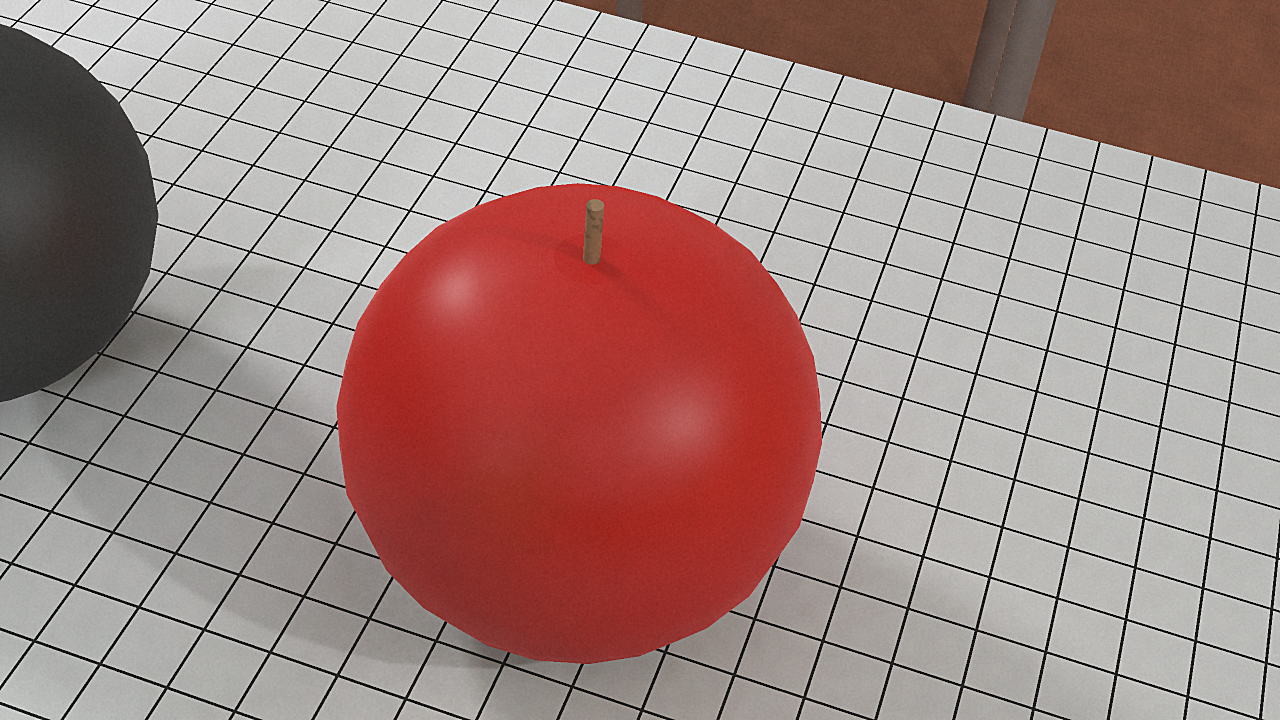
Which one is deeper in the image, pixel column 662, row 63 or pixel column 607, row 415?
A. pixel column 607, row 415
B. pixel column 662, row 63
B
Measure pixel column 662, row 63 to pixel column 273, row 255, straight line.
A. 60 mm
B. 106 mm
B
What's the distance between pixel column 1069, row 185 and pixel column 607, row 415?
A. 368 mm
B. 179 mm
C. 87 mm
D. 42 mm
B
